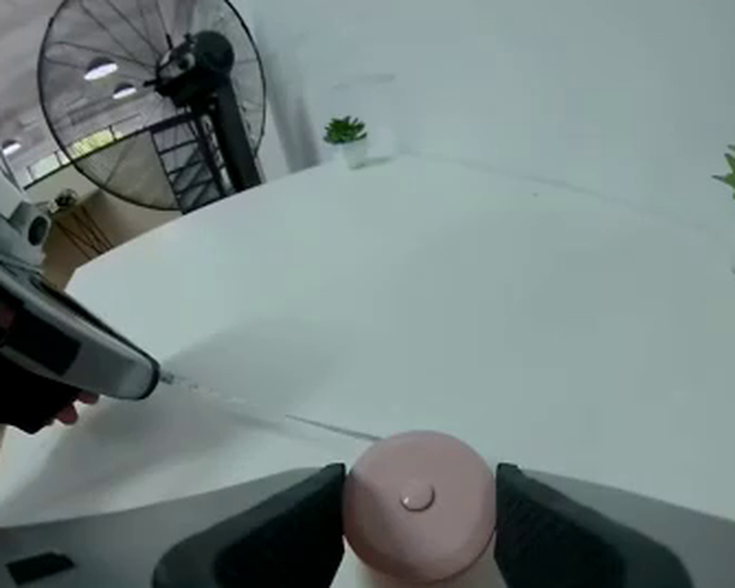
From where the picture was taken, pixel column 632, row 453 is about 0.10 m away.
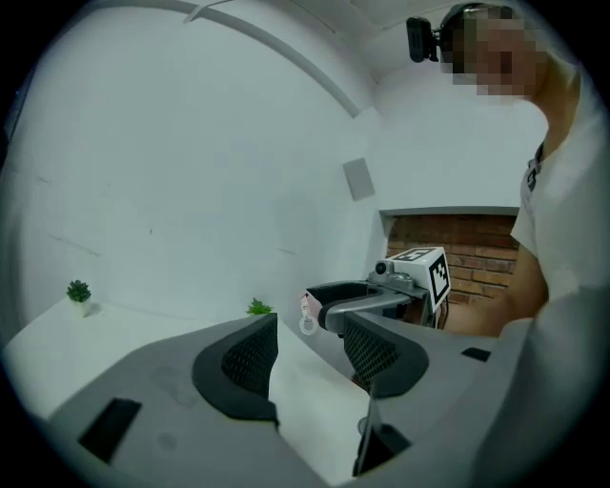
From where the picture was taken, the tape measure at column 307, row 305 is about 0.13 m away.
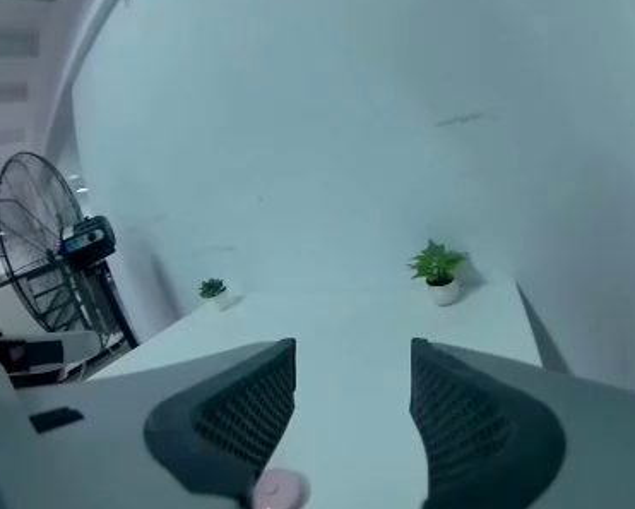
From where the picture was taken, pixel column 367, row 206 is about 0.49 m away.
